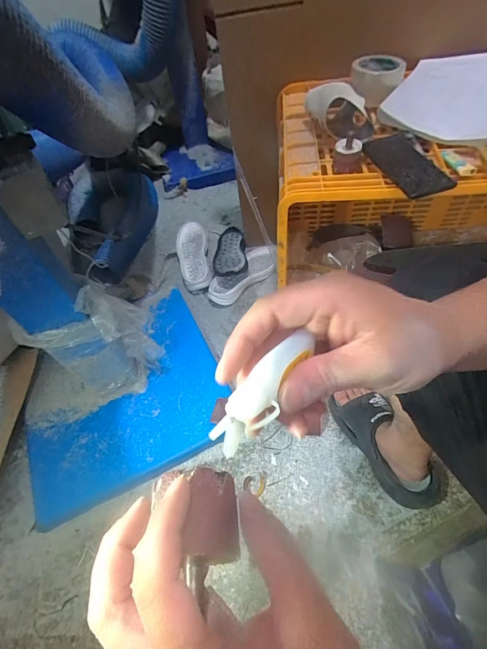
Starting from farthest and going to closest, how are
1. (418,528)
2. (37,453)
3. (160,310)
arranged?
(160,310), (37,453), (418,528)

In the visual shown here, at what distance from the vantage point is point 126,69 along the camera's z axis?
4.017ft

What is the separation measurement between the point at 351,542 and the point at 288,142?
31.05 inches

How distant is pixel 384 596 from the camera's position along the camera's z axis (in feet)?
2.00

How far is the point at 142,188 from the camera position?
1.25 metres

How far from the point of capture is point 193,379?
860mm

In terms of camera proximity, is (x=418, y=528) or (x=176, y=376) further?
(x=176, y=376)

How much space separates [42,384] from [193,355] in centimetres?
41.0

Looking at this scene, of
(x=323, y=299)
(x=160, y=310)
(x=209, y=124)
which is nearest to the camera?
(x=323, y=299)

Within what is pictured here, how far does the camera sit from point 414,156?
1.842 ft

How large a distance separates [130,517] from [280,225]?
53.1cm

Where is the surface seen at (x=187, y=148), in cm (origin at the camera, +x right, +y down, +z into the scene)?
(-24.3, -75.7, 148.6)

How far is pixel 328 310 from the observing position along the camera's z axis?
0.584ft

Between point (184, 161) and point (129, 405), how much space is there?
1.06 meters

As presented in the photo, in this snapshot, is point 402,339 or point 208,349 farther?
point 208,349

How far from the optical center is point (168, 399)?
83.2 centimetres

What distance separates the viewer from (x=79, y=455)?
2.542ft

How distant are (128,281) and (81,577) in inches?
30.86

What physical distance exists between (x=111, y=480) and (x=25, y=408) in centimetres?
32.5

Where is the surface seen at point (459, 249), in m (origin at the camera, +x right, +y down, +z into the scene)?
(0.541, -0.188, 0.876)

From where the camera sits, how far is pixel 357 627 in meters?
0.59

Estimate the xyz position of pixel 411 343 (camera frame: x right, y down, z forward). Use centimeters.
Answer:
(8.7, 1.0, 17.8)

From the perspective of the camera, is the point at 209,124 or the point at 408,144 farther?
the point at 209,124
